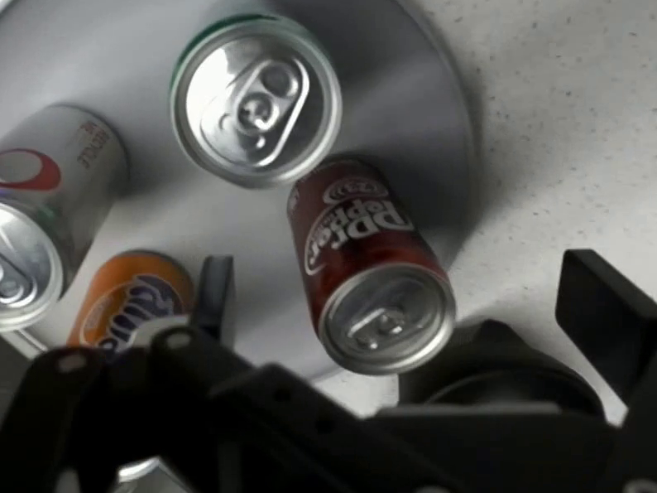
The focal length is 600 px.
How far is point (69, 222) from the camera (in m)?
0.22
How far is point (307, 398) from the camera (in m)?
0.09
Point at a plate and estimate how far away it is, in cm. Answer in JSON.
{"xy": [80, 26], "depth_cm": 27.2}
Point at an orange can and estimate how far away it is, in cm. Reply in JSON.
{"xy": [131, 289], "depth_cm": 29.5}
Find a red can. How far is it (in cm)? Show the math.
Location: (356, 241)
Endpoints: (304, 288), (429, 246)
Size in the image = √((429 - 304)² + (288 - 246)²) = 132 px
Physical size ≈ 5.2 cm
Depth = focal length · physical size / size in the image = 600 · 5.2 / 132 = 23.6 cm
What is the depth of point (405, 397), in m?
0.35
